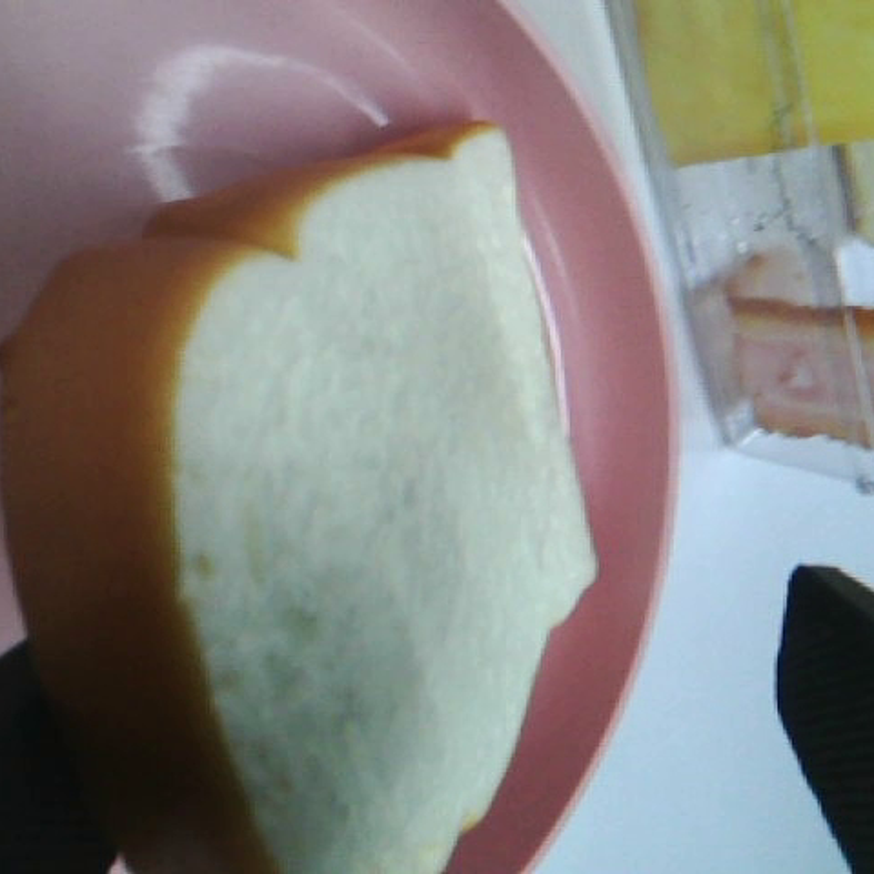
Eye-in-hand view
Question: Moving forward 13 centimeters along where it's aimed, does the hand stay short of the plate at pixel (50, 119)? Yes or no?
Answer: No.

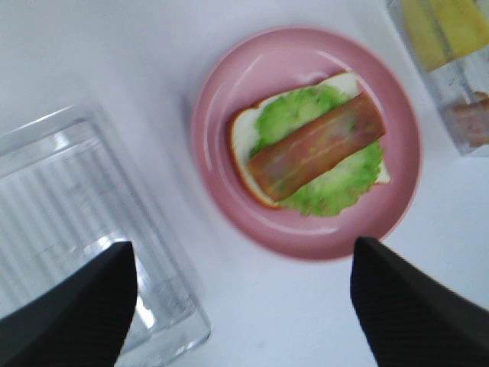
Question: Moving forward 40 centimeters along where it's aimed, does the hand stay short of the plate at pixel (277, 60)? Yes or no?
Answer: No.

